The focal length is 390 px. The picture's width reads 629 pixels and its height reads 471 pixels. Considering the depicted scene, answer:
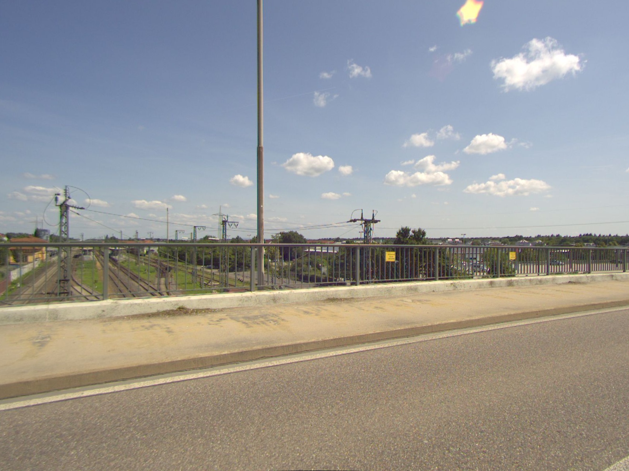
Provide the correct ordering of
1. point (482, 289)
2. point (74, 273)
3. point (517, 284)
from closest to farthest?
point (74, 273) < point (482, 289) < point (517, 284)

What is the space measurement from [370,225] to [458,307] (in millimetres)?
23982

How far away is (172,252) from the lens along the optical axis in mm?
6860

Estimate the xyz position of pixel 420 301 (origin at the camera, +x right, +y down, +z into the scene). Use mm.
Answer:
(2162, 1288, 7840)

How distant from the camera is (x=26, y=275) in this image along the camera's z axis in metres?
5.78

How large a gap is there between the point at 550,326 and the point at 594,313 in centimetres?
202

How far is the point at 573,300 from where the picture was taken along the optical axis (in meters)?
8.35

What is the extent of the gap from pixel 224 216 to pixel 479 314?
195 feet

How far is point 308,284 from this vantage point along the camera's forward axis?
8.22 metres

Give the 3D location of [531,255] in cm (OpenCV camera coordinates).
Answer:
(673, 60, 1193)

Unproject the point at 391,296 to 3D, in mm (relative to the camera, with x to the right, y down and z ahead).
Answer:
(1680, 1291, 8412)

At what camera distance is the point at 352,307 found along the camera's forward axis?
716 centimetres

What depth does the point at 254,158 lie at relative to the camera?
796 cm

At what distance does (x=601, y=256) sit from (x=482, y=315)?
10739 mm

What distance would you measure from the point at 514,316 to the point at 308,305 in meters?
3.85

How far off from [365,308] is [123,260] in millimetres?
4242

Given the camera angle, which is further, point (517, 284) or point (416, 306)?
point (517, 284)

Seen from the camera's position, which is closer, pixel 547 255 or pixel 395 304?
pixel 395 304

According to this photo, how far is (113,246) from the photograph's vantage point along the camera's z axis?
20.9ft

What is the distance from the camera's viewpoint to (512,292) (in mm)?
9214

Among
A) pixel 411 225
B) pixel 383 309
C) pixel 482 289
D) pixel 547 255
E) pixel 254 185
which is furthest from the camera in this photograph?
pixel 411 225

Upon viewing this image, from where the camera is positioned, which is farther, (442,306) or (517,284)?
(517,284)

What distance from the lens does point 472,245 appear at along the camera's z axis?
35.3 feet
